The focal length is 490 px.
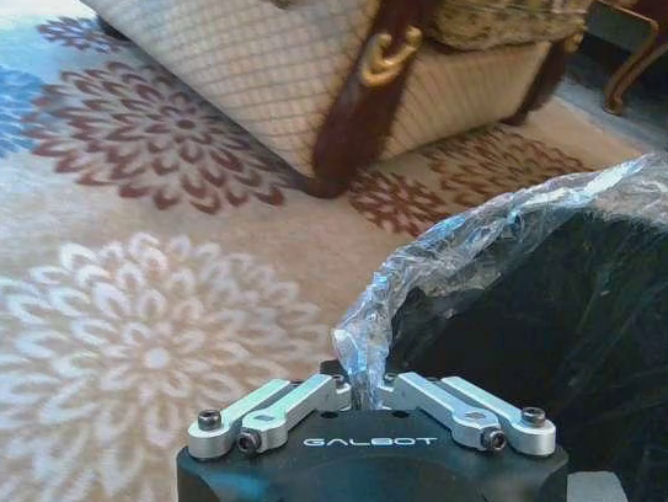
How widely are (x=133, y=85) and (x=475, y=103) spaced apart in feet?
2.523

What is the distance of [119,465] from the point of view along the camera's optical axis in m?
0.469

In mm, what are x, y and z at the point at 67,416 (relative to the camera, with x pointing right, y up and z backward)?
(-276, -171, -493)

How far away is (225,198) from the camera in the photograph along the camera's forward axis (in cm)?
83.5

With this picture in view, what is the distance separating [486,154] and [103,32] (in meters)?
1.018

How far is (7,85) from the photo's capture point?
0.931 metres

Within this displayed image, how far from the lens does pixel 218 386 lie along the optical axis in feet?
1.844

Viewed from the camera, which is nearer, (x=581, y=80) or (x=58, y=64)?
(x=58, y=64)

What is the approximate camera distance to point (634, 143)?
1.623 metres

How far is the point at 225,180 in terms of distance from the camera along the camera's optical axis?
87.5 cm

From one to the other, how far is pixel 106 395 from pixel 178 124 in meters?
0.618

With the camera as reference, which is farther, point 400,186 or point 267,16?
point 400,186

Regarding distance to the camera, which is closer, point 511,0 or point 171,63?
point 511,0

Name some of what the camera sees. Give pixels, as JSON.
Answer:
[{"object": "clear liner bag", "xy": [512, 219]}]

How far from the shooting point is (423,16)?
0.752m

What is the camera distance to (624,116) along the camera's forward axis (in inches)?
72.03

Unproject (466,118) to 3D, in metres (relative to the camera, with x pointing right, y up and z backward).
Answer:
(0.315, 0.313, -1.154)

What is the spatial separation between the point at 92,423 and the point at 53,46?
0.970m
